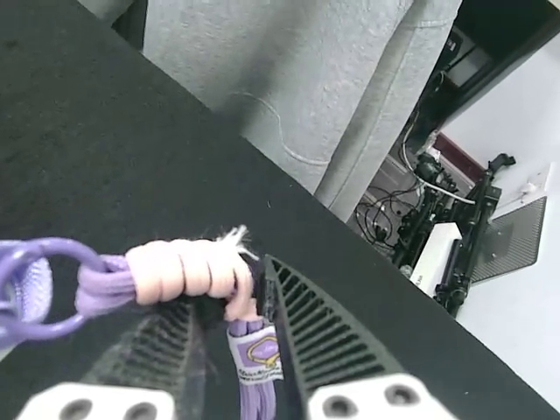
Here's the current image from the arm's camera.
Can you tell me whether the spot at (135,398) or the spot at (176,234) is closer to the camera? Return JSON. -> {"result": "spot at (135,398)"}
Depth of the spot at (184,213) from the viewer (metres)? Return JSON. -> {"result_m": 0.305}
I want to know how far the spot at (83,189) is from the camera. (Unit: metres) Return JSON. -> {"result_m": 0.285}
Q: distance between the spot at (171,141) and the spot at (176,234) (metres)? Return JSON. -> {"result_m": 0.081}
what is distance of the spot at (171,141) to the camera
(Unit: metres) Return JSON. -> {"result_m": 0.326}
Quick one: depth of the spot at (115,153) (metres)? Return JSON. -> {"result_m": 0.305}
